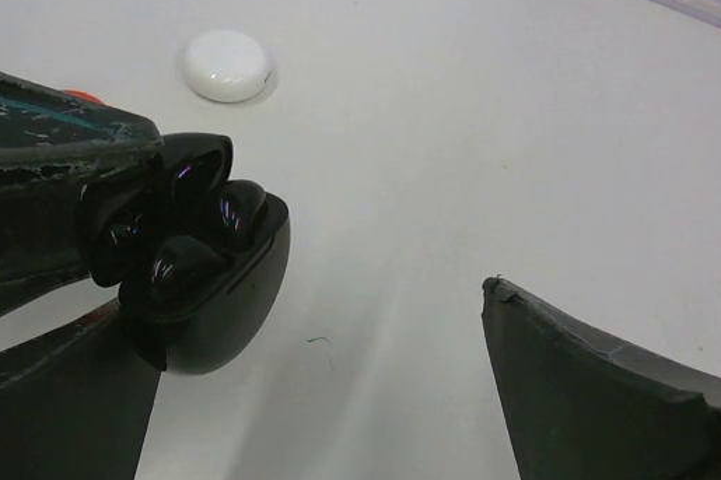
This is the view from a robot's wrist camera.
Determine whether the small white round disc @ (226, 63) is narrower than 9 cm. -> Yes.
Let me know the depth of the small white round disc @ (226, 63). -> Roughly 30.0 cm.
